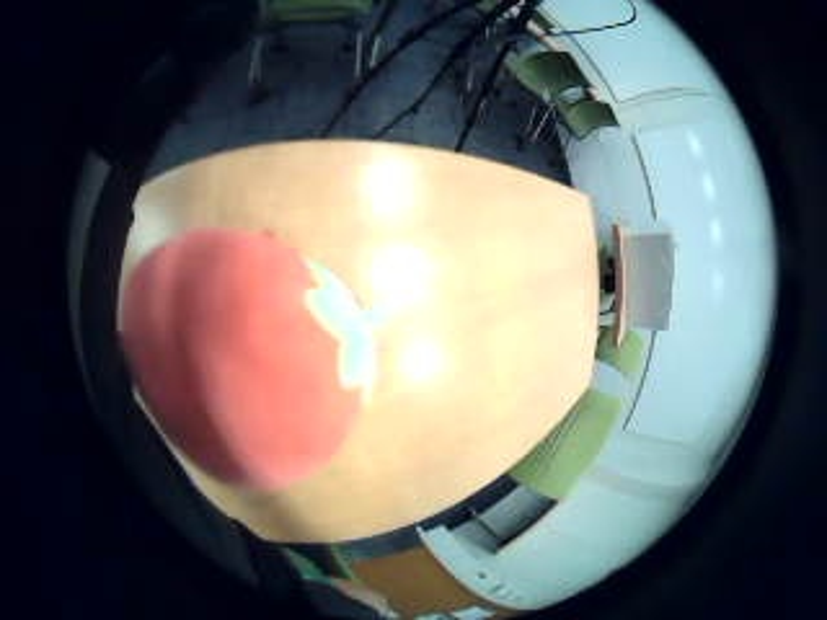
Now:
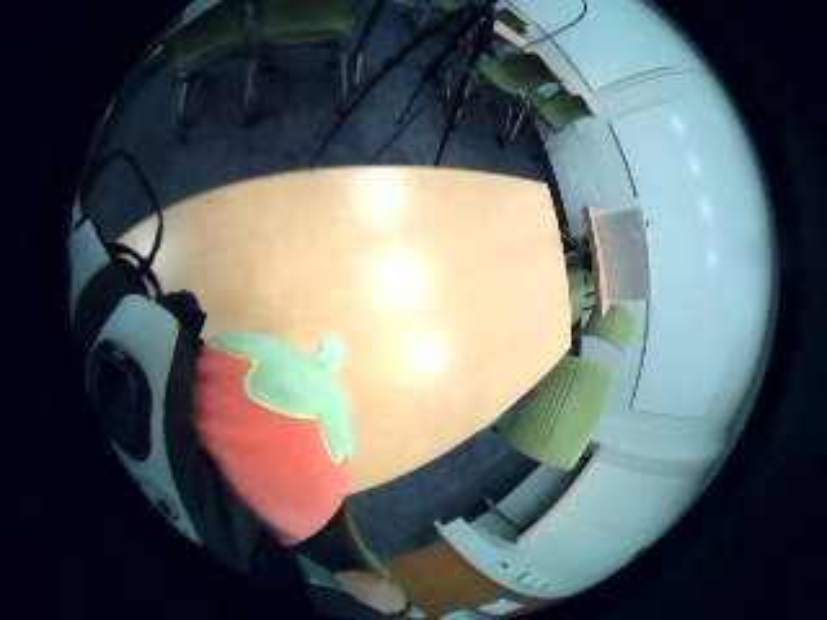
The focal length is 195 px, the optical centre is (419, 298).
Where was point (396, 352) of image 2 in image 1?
[388, 435]
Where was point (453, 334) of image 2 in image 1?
[472, 403]
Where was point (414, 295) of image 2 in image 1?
[422, 355]
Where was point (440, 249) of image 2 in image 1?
[469, 278]
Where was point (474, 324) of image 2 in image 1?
[501, 385]
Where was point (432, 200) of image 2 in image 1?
[462, 196]
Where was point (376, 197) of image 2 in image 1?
[366, 182]
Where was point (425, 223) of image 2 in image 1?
[448, 233]
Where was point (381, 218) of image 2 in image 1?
[372, 220]
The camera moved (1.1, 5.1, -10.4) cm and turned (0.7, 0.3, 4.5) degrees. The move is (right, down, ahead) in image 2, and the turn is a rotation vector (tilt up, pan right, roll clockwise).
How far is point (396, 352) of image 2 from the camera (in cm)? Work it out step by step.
In image 1: (388, 435)
Lens distortion: too large to triangulate
Depth: about 24.7 cm
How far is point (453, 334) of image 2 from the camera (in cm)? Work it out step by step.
In image 1: (472, 403)
Lens distortion: too large to triangulate
Depth: about 28.2 cm
